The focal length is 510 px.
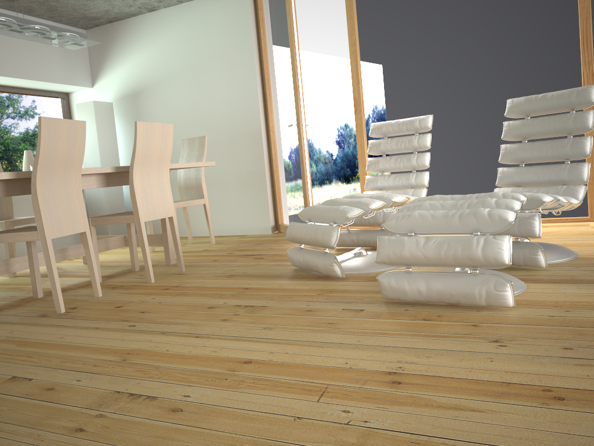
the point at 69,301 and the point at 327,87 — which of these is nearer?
the point at 69,301

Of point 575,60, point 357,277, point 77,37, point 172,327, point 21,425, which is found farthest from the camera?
point 575,60

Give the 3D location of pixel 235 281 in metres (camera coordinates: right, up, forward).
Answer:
(-0.37, -0.44, 3.06)

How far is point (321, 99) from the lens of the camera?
2669 centimetres

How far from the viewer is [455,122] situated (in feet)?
14.7

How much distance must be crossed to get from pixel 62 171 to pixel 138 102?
10.3ft

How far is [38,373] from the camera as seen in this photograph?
1.82 meters

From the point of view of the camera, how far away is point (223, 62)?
5.22 m

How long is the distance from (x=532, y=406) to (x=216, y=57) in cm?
468

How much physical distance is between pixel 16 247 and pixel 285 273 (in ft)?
10.8

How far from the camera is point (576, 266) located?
266 centimetres

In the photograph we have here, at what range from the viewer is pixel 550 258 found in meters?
2.82

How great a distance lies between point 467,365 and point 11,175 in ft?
7.88

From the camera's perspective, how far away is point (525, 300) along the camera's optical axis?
2.15 metres

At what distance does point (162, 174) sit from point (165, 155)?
5.0 inches

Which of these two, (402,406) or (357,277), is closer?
(402,406)

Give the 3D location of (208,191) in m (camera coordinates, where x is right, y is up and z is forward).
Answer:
(-0.94, 0.17, 5.47)

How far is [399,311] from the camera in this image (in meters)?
2.16

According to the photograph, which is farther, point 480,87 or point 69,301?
point 480,87

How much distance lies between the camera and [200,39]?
531 cm

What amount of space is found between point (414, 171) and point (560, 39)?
1.54 metres

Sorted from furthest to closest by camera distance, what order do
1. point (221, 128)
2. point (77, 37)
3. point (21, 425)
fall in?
point (221, 128)
point (77, 37)
point (21, 425)

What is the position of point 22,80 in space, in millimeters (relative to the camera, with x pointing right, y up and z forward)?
(-2803, 1298, 5258)
